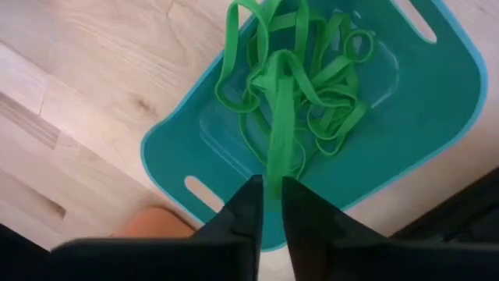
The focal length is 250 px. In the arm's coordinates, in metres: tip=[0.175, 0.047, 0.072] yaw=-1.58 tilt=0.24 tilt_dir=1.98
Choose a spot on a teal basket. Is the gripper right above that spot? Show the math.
Teal basket: at (437, 117)
Going straight down, the gripper lands at: (287, 129)
Gap right in the picture ≈ 0.071 m
Gap up in the picture ≈ 0.024 m
Picture right, in the arm's axes = (cos(yaw), sin(yaw)) = (cos(-1.58), sin(-1.58)) = (-0.009, -1.000)
Picture up, in the arm's axes = (-sin(yaw), cos(yaw)) = (1.000, -0.009)
Move = gap right × picture right + gap up × picture up = 0.071 × (-0.009, -1.000) + 0.024 × (1.000, -0.009) = (0.023, -0.071) m
Target = tip + move = (0.175, 0.047) + (0.023, -0.071) = (0.198, -0.024) m
Distance to move = √(0.023² + (-0.071)²) = 0.075 m
Lined up (within 0.02 m)? 0.075 ≥ 0.02, so no
